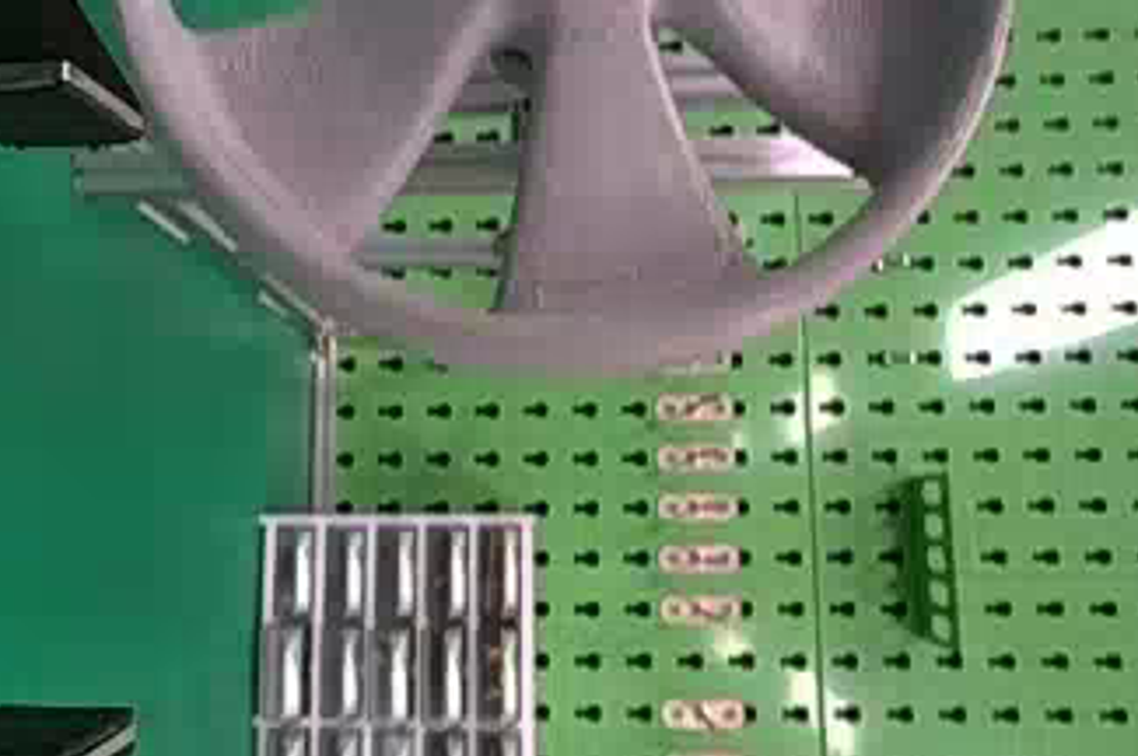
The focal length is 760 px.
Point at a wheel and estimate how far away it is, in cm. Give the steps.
Pixel: (604, 341)
Endpoints: (197, 187), (940, 187)
Size in the image = 940 − 197 = 743 px
Real size ≈ 22.3 cm
Distance = focal length × real size / size in the image = 760 × 22.3 / 743 = 22.8 cm
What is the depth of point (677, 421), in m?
0.768
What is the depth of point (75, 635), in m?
0.390
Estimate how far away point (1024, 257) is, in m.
0.771
